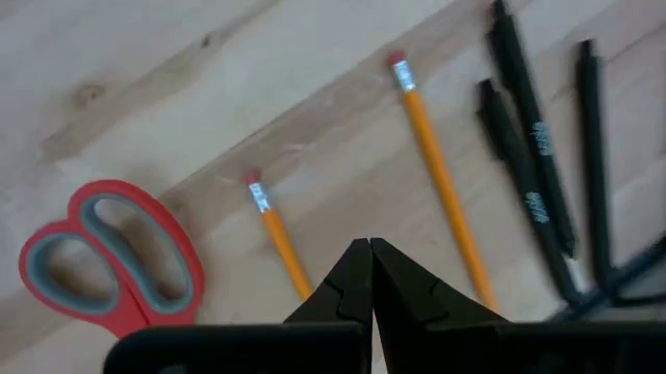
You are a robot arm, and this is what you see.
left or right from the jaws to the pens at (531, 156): right
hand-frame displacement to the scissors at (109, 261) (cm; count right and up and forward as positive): -11.5, -2.8, +3.7
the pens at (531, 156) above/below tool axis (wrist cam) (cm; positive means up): +1.1
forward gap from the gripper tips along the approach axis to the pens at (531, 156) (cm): 8.1
